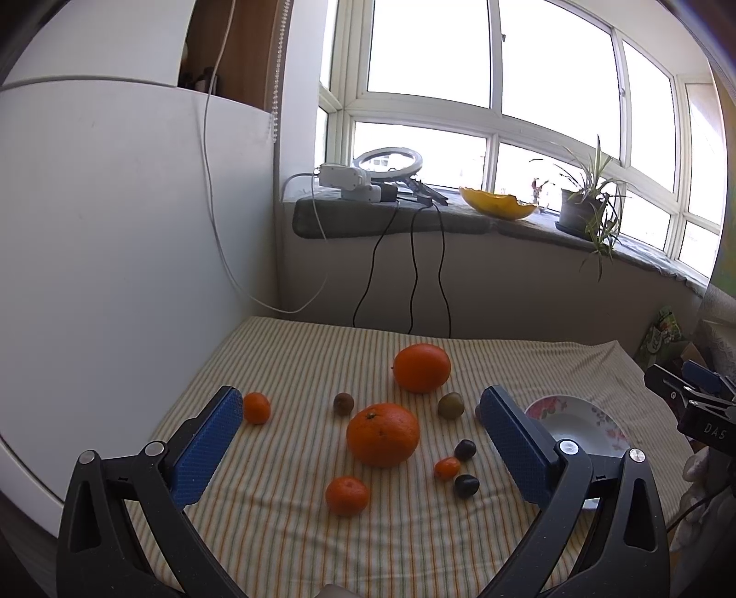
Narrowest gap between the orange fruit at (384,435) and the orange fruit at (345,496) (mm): 24
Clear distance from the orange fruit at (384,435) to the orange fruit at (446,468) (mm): 28
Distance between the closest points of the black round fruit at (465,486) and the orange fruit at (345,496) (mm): 84
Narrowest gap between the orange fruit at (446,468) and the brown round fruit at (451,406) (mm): 72
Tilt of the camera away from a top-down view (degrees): 64
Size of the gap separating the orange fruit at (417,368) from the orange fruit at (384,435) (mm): 71
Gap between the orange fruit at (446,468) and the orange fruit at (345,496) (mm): 72
